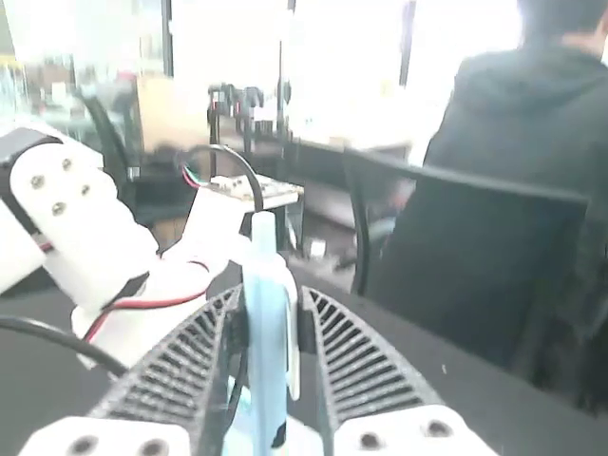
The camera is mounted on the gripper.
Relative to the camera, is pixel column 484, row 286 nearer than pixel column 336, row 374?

no

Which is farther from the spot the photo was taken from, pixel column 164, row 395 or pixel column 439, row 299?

Pixel column 439, row 299, by depth.

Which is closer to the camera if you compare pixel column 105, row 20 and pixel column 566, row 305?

Going with pixel column 566, row 305.

